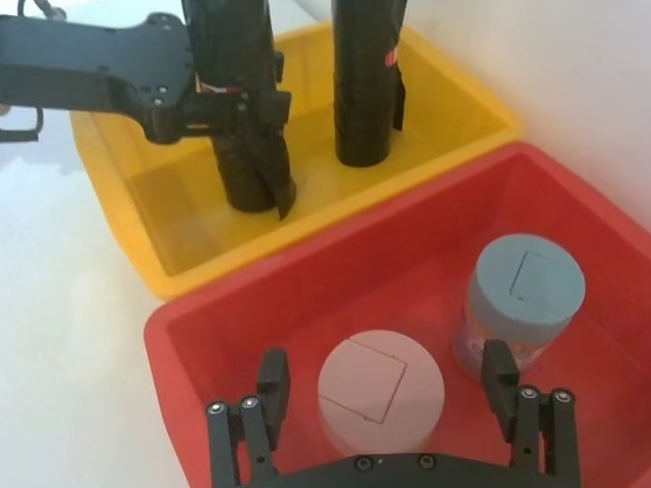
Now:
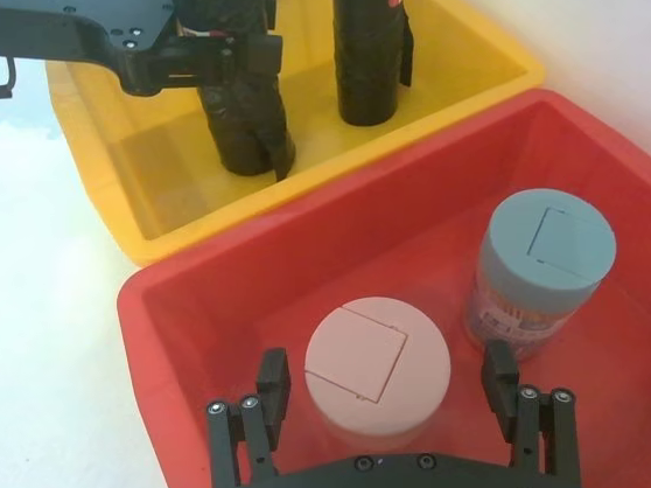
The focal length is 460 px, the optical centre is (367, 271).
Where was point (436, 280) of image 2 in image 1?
[427, 312]
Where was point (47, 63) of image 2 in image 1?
[72, 112]
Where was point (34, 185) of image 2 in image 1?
[48, 219]
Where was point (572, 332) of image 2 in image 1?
[549, 359]
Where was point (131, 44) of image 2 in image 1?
[158, 101]
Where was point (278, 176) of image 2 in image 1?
[281, 214]
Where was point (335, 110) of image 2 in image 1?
[332, 151]
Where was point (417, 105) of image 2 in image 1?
[407, 149]
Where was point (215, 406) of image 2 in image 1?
on the gripper
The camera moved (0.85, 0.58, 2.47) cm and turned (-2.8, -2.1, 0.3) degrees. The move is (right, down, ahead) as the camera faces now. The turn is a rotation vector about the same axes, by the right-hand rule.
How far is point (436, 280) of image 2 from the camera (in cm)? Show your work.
In image 1: (427, 312)
Lens distortion: small
With the camera's turn undone = (427, 312) rotated by (2.8, 2.1, -0.3) degrees = (444, 289)
Disparity in y = 289 − 280 = 9 px, too small to triangulate
Depth by eye ≈ 26.0 cm
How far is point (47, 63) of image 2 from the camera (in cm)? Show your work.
In image 1: (72, 112)
Lens distortion: small
With the camera's turn undone = (72, 112) rotated by (2.8, 2.1, -0.3) degrees = (89, 92)
Disparity in x = 89 − 47 = 42 px
Pixels from centre = 89 − 367 = -278 px
Depth = (focal length × move right − pixels from centre × move ahead) ÷ disparity = (460 × 0.85 − (-278) × 2.47) ÷ 42 = (391 − (-686.66)) ÷ 42 = 1077.66 ÷ 42 = 25.7 cm
